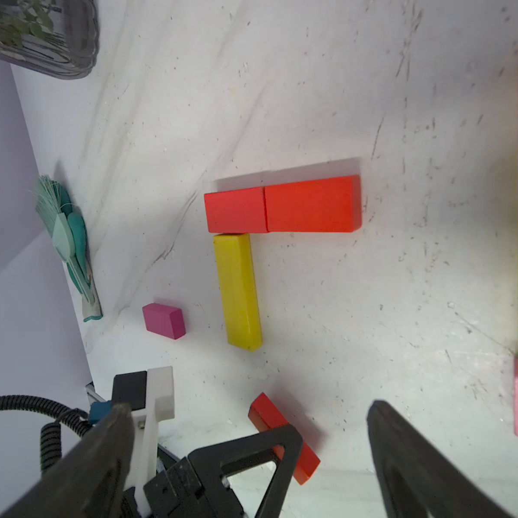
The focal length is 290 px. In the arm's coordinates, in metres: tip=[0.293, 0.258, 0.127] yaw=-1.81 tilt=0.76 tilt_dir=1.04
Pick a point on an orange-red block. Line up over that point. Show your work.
Orange-red block: at (311, 204)
Spot straight below the gripper: (375, 306)
Gap right in the picture ≈ -0.037 m
Gap up in the picture ≈ 0.056 m
Picture right, in the arm's axes = (cos(yaw), sin(yaw)) = (cos(-1.81), sin(-1.81)) = (-0.237, -0.972)
Picture up, in the arm's axes = (-sin(yaw), cos(yaw)) = (0.972, -0.237)
Move = gap right × picture right + gap up × picture up = -0.037 × (-0.237, -0.972) + 0.056 × (0.972, -0.237) = (0.063, 0.023) m
New position = tip + move = (0.293, 0.258) + (0.063, 0.023) = (0.356, 0.281) m
Distance to move = √(0.063² + 0.023²) = 0.067 m
Lined up to begin with (within 0.02 m)? 0.067 ≥ 0.02, so no
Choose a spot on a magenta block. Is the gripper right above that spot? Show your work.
Magenta block: at (163, 320)
Spot straight below the gripper: (375, 306)
Gap right in the picture ≈ -0.212 m
Gap up in the picture ≈ -0.076 m
Picture right, in the arm's axes = (cos(yaw), sin(yaw)) = (cos(-1.81), sin(-1.81)) = (-0.237, -0.972)
Picture up, in the arm's axes = (-sin(yaw), cos(yaw)) = (0.972, -0.237)
Move = gap right × picture right + gap up × picture up = -0.212 × (-0.237, -0.972) + (-0.076) × (0.972, -0.237) = (-0.024, 0.224) m
New position = tip + move = (0.293, 0.258) + (-0.024, 0.224) = (0.269, 0.482) m
Distance to move = √((-0.024)² + 0.224²) = 0.225 m
Lined up (within 0.02 m)? 0.225 ≥ 0.02, so no
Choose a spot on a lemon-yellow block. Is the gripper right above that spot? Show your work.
Lemon-yellow block: at (238, 292)
Spot straight below the gripper: (375, 306)
Gap right in the picture ≈ -0.099 m
Gap up in the picture ≈ -0.014 m (measured parallel to the ground, though from here the point appears above the landing spot)
Picture right, in the arm's axes = (cos(yaw), sin(yaw)) = (cos(-1.81), sin(-1.81)) = (-0.237, -0.972)
Picture up, in the arm's axes = (-sin(yaw), cos(yaw)) = (0.972, -0.237)
Move = gap right × picture right + gap up × picture up = -0.099 × (-0.237, -0.972) + (-0.014) × (0.972, -0.237) = (0.010, 0.100) m
New position = tip + move = (0.293, 0.258) + (0.010, 0.100) = (0.303, 0.358) m
Distance to move = √(0.010² + 0.100²) = 0.100 m
Lined up (within 0.02 m)? 0.100 ≥ 0.02, so no
